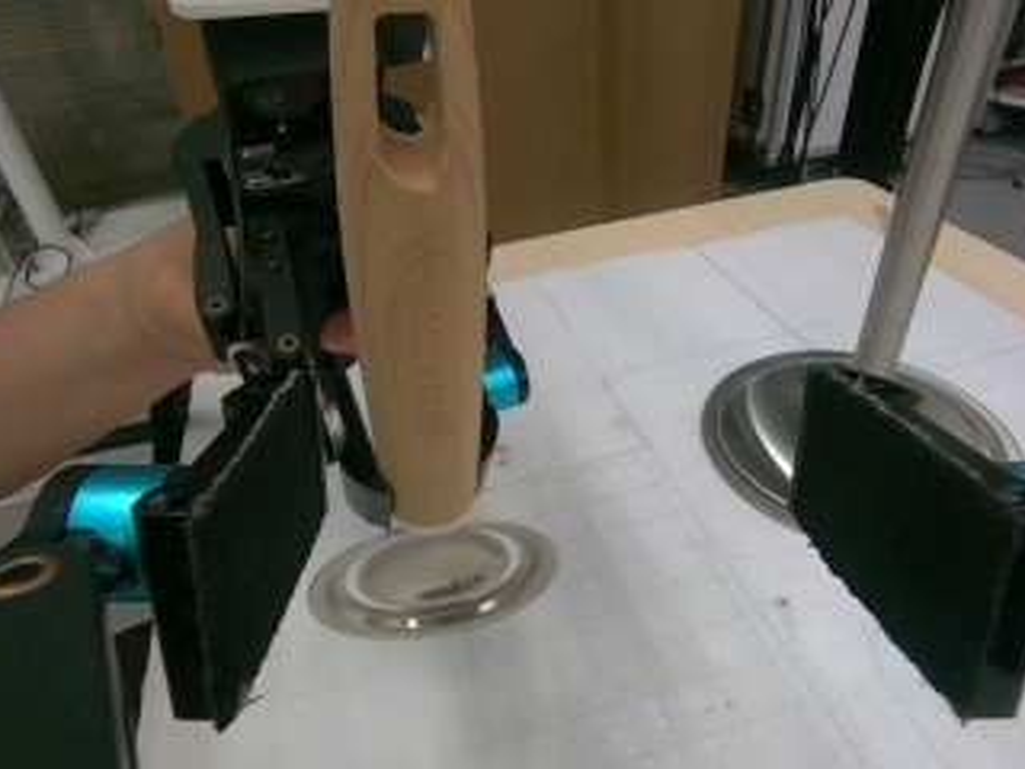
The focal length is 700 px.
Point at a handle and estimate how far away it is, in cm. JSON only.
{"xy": [408, 302], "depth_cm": 11.5}
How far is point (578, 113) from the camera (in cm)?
178.1
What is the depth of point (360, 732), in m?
0.258
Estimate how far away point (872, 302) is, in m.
0.304
